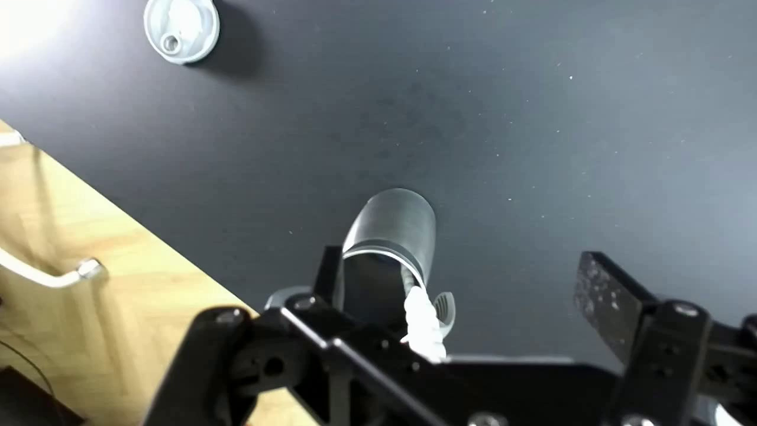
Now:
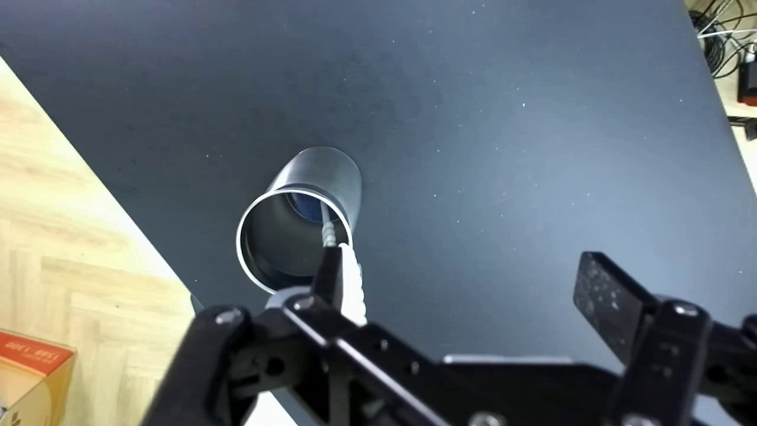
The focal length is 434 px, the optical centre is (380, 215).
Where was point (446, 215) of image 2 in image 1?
[529, 216]
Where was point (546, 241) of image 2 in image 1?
[651, 209]
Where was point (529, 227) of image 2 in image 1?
[625, 200]
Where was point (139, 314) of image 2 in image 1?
hidden
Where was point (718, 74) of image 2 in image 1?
out of view
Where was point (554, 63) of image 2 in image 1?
[590, 25]
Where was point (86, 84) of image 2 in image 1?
[181, 204]
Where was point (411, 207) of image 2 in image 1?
[490, 219]
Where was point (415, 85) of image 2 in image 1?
[453, 102]
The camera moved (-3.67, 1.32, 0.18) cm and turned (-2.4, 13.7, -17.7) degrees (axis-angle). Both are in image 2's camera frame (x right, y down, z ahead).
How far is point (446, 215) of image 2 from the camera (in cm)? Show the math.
Same point in image 1: (529, 216)
Lens distortion: small
With the camera's turn undone = (529, 216) rotated by (2.4, -13.7, 17.7) degrees = (417, 226)
Disparity in x = 417 - 446 = -29 px
Pixels from centre = 417 - 380 = 37 px
Depth = (focal length · move right - pixels from centre · move ahead) / disparity = (434 · (-3.67) - 37 · 0.18) / (-29) = (-1592.78 - 6.66) / (-29) = -1599.44 / (-29) = 55.2 cm
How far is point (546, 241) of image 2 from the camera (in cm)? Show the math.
Same point in image 1: (651, 209)
Lens distortion: small
With the camera's turn undone = (651, 209) rotated by (2.4, -13.7, 17.7) degrees = (518, 252)
Disparity in x = 518 - 546 = -28 px
Pixels from centre = 518 - 380 = 138 px
Depth = (focal length · move right - pixels from centre · move ahead) / disparity = (434 · (-3.67) - 138 · 0.18) / (-28) = (-1592.78 - 24.84) / (-28) = -1617.62 / (-28) = 57.8 cm
